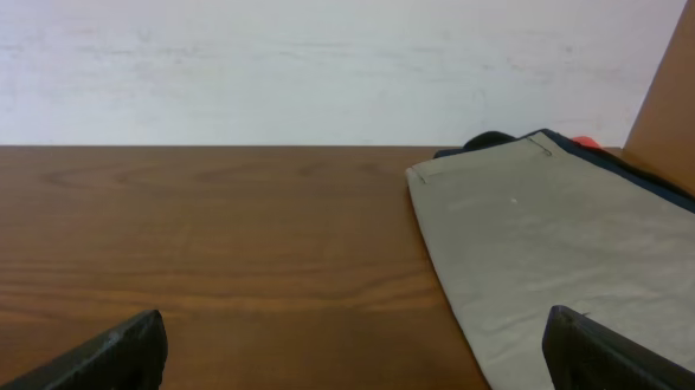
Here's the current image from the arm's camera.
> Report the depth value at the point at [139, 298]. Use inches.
12.7 in
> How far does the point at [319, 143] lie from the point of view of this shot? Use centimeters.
59.9 cm
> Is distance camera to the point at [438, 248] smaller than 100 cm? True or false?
True
